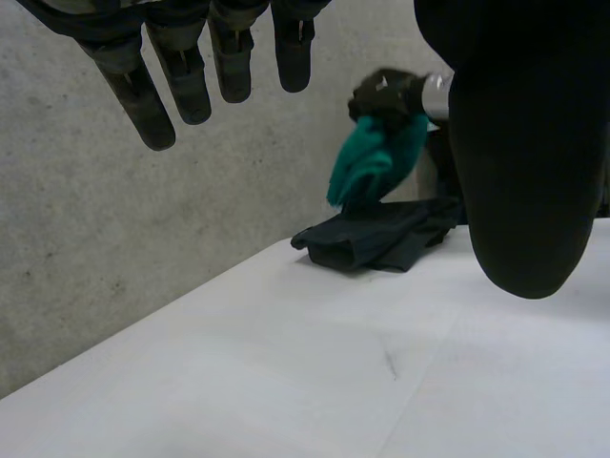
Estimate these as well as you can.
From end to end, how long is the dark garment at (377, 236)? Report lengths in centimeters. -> 27.9cm.
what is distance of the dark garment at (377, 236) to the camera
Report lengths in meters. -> 0.570m.
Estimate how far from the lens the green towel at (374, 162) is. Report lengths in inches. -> 24.2in.
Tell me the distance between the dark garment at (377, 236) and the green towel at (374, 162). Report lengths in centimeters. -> 12.8cm.
